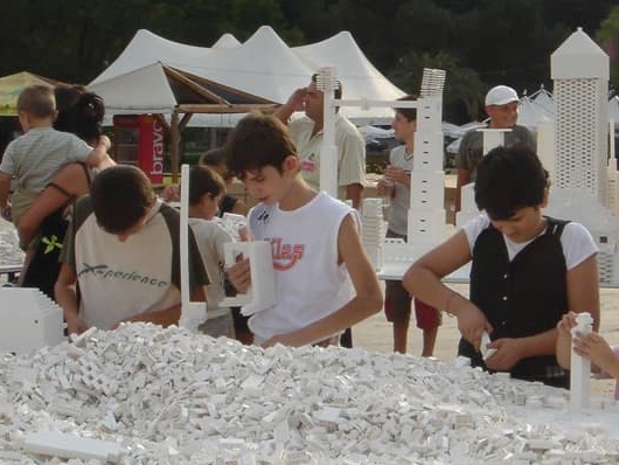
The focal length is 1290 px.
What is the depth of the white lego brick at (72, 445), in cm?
235.9
